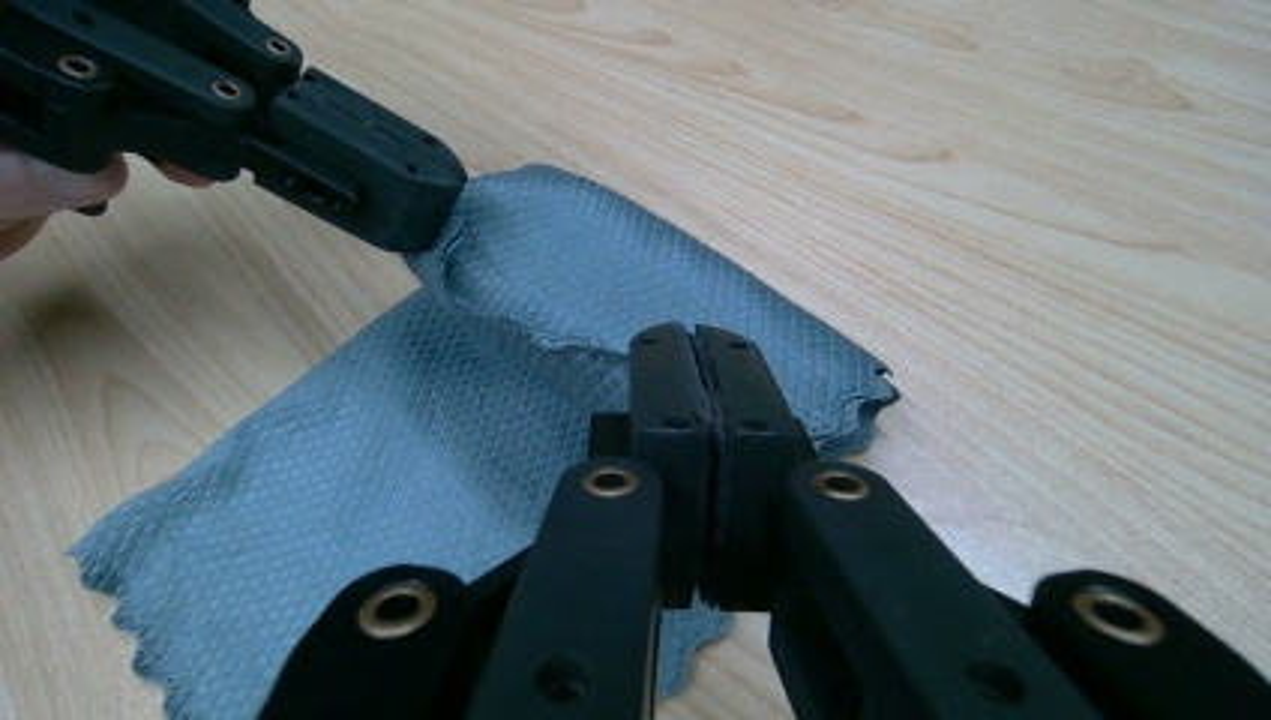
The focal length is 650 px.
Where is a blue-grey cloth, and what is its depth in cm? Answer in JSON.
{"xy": [394, 466], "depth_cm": 16.3}
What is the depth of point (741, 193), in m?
0.204
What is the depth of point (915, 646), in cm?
5.1
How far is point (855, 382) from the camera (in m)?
0.132
